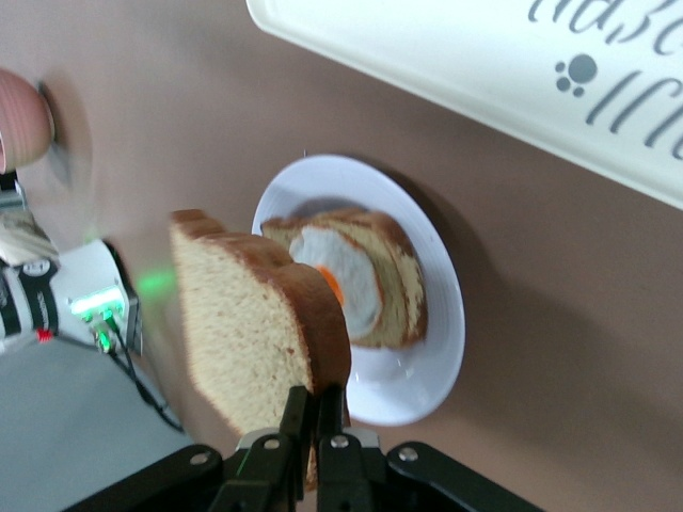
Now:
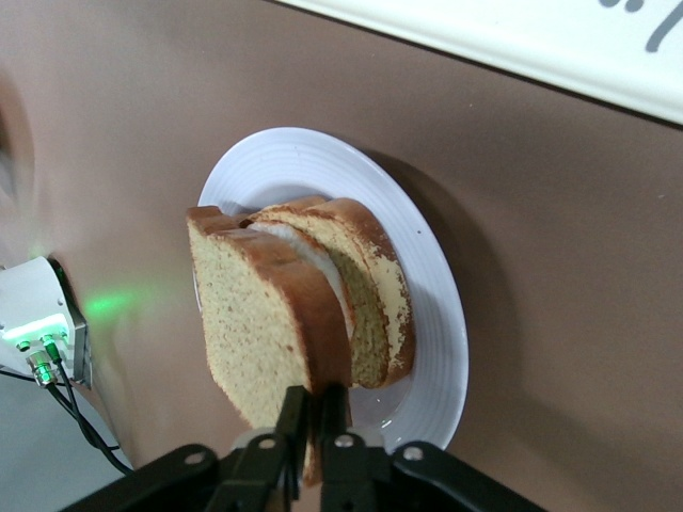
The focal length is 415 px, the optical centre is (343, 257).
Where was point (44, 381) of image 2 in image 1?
[105, 349]
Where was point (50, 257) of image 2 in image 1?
[106, 241]
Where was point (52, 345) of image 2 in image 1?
[111, 318]
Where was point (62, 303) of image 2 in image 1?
[118, 281]
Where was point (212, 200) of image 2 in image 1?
[269, 205]
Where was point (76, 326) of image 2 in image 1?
[130, 302]
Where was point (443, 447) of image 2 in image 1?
[446, 391]
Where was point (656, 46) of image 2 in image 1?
[592, 122]
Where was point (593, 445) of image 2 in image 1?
[552, 390]
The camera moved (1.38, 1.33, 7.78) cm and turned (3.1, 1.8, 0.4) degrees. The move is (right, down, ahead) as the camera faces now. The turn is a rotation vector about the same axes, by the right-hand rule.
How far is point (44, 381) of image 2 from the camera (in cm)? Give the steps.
In image 1: (105, 349)
Lens distortion: small
With the camera's turn undone = (105, 349) rotated by (-3.1, -1.8, -0.4) degrees = (85, 377)
Shift in x = 85 - 44 = 41 px
Pixels from centre = 85 - 343 = -258 px
Depth = (focal length * move right - pixels from centre * move ahead) / shift = (415 * 1.38 - (-258) * 7.78) / 41 = (572.7 - (-2007.24)) / 41 = 2579.94 / 41 = 62.9 cm
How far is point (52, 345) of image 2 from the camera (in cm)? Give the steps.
In image 1: (111, 318)
Lens distortion: small
With the camera's turn undone = (111, 318) rotated by (-3.1, -1.8, -0.4) degrees = (92, 344)
Shift in x = 92 - 52 = 40 px
Pixels from centre = 92 - 343 = -251 px
Depth = (focal length * move right - pixels from centre * move ahead) / shift = (415 * 1.38 - (-251) * 7.78) / 40 = (572.7 - (-1952.78)) / 40 = 2525.48 / 40 = 63.1 cm
